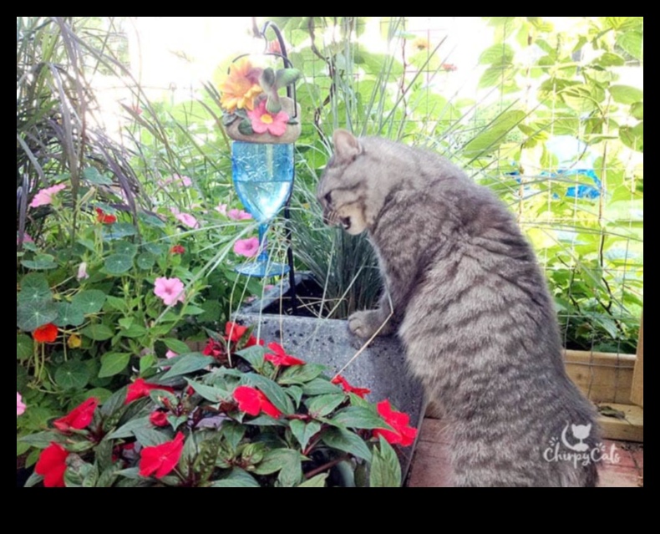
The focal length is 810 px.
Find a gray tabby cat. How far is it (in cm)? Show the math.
Location: (463, 311)
Endpoints: (342, 130), (561, 484)
Span in the image = √((561 − 342)² + (484 − 130)²) = 416 px
True span ≈ 44.6 cm
Depth = focal length × true span ÷ span in the image = 810 × 44.6 ÷ 416 = 86.8 cm
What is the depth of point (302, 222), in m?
0.999
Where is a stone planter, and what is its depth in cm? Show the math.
Location: (338, 353)
Endpoints: (255, 302), (423, 409)
Span in the image = √((423 − 255)² + (409 − 302)²) = 199 px
True span ≈ 22.2 cm
Depth = focal length × true span ÷ span in the image = 810 × 22.2 ÷ 199 = 90.4 cm
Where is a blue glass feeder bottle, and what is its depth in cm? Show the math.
Location: (261, 193)
Endpoints: (261, 143), (263, 275)
Span in the image = √((263 − 261)² + (275 − 143)²) = 132 px
True span ≈ 15.2 cm
Depth = focal length × true span ÷ span in the image = 810 × 15.2 ÷ 132 = 93.3 cm
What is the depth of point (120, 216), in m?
0.925
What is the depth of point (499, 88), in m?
1.007
